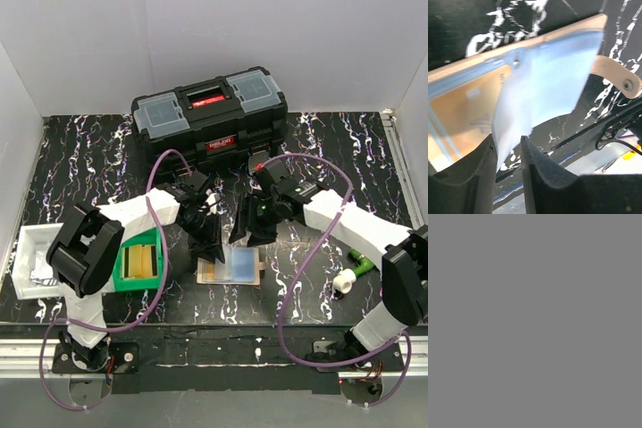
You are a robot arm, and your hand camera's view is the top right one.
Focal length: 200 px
how far do the fingers have to go forward to get to the orange-tan credit card at x=466, y=100 approximately 0.007 m
Straight-line distance, gripper fingertips to the thin light blue sheet at x=536, y=89? approximately 0.045 m
gripper to the orange-tan credit card at x=466, y=100: go left or go right? left
